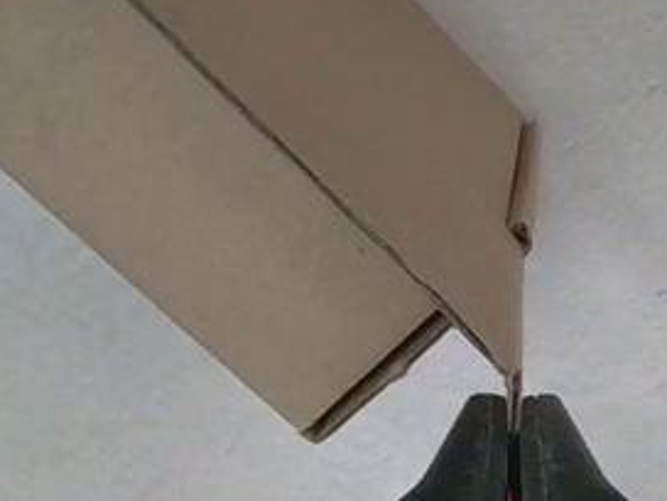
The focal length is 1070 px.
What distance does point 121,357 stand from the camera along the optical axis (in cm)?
28.4

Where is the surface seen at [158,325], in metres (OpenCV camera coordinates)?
(-0.042, 0.019, 0.280)

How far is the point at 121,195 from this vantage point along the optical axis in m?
0.170

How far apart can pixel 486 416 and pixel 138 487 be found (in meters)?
0.183

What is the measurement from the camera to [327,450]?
0.283 m

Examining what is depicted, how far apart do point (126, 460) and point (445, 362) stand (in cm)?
8.9

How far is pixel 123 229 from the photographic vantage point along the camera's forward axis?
173 mm

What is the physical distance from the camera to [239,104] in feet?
0.505

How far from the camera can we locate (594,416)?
26.8 centimetres

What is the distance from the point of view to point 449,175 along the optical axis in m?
0.183

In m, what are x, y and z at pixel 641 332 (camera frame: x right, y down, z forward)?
(0.078, 0.021, 0.261)

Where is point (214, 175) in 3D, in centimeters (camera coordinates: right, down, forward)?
(-1.7, -1.1, 16.4)

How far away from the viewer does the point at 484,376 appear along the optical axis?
270 millimetres

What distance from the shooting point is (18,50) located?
6.48 inches

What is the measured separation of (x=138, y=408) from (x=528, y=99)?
128 millimetres
